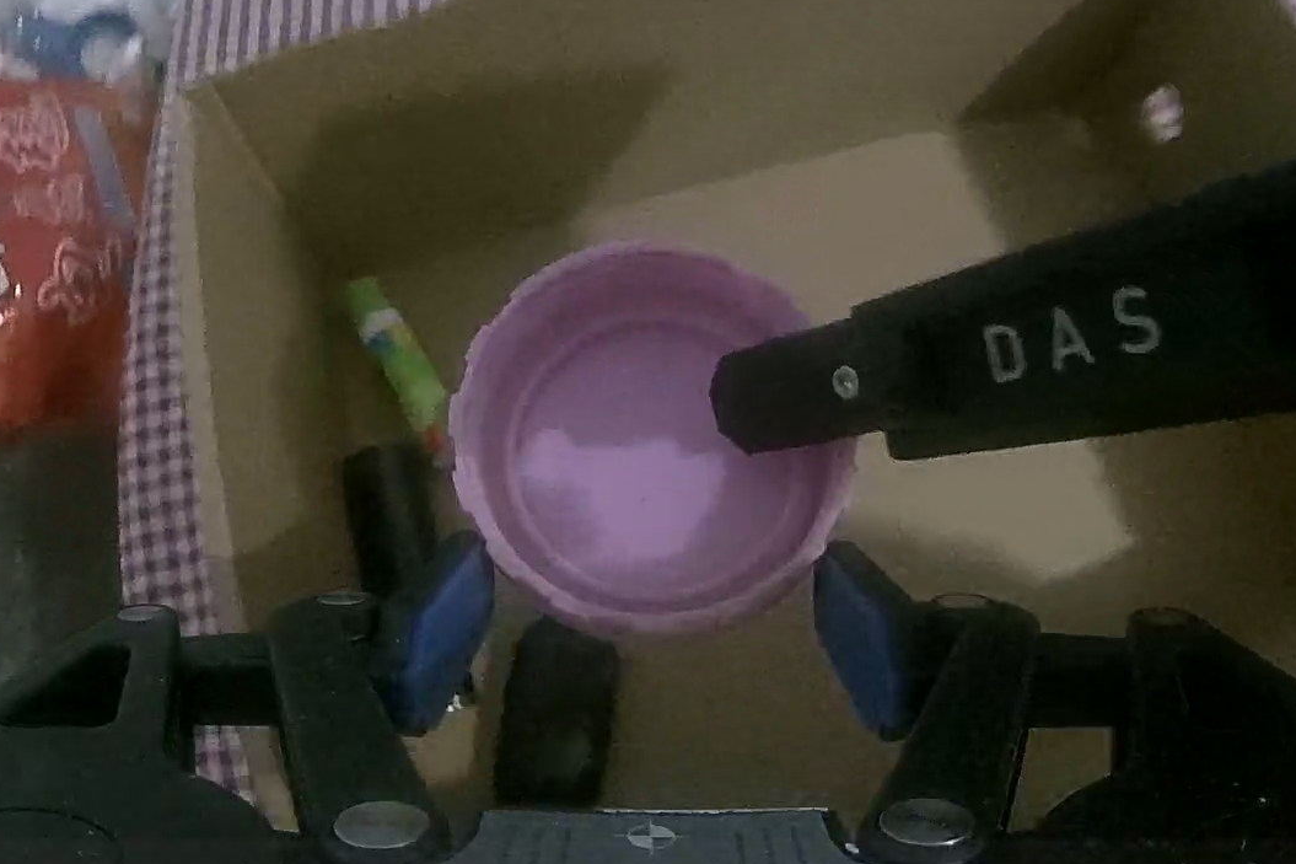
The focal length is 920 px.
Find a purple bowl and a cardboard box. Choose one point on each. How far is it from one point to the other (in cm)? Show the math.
Purple bowl: pixel (601, 483), depth: about 15.3 cm
Cardboard box: pixel (860, 106), depth: about 29.1 cm
Gap across the image: about 12.6 cm
Depth gap = 29.1 - 15.3 = 13.8 cm
Total distance = sqrt(gap across the image^2 + depth gap^2) = sqrt(12.6^2 + 13.8^2) = 18.7 cm
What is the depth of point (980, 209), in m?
0.306
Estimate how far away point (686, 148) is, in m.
0.284
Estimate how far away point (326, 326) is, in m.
0.265
